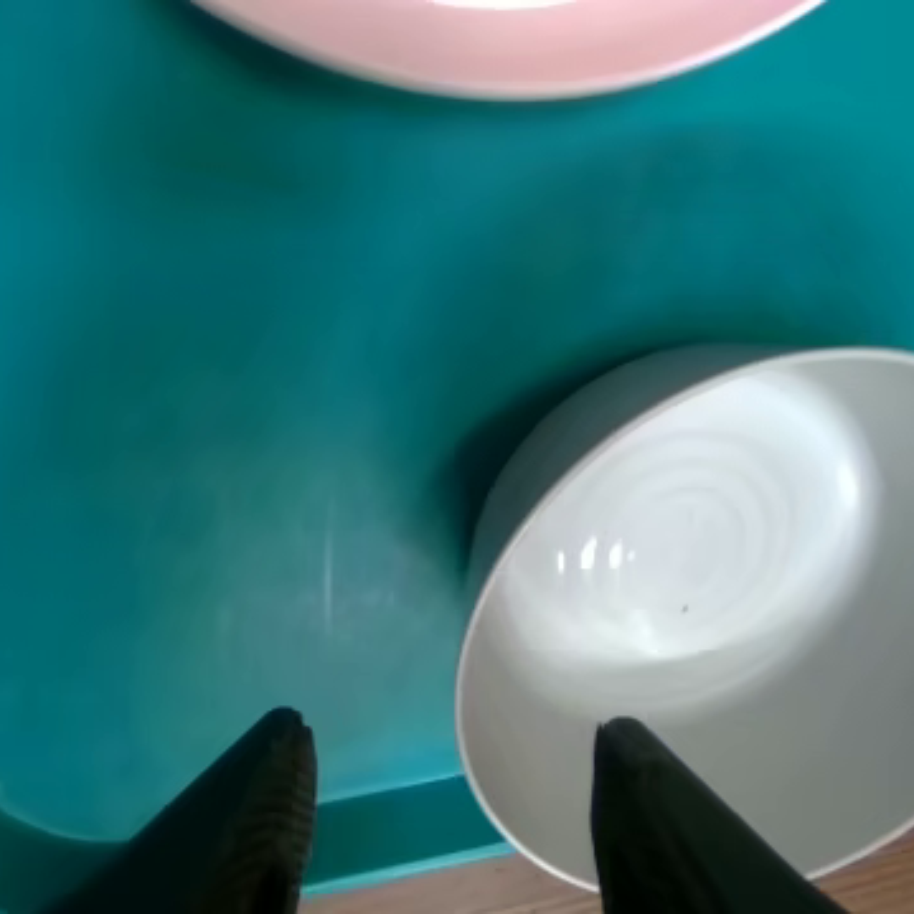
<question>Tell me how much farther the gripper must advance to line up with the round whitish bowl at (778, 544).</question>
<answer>3.8 inches</answer>
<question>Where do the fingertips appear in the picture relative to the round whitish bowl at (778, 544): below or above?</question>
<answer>below</answer>
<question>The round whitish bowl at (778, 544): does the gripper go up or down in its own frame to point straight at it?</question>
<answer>down</answer>
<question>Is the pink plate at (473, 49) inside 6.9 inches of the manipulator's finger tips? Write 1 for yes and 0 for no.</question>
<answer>1</answer>
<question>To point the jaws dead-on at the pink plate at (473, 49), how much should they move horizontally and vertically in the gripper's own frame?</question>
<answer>0.1 inches to the right and 2.9 inches up</answer>
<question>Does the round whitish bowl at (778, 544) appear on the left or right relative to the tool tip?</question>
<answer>right</answer>
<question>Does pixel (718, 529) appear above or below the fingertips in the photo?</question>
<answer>above</answer>
